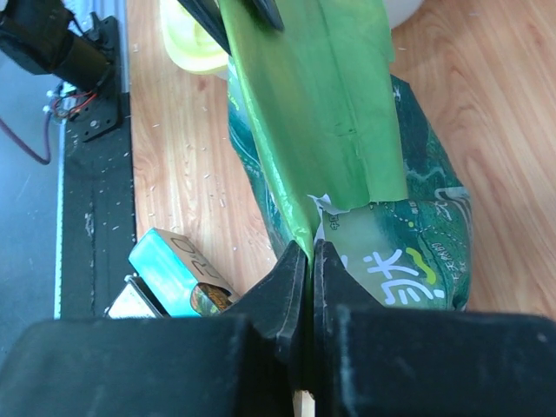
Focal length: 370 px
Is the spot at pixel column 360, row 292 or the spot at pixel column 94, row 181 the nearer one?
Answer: The spot at pixel column 360, row 292.
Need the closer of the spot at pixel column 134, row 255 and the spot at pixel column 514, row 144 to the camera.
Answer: The spot at pixel column 514, row 144.
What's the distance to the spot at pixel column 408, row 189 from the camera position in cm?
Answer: 18.8 cm.
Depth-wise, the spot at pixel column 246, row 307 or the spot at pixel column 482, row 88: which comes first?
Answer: The spot at pixel column 246, row 307.
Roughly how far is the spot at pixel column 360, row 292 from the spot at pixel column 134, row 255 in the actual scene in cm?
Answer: 32.1 cm.
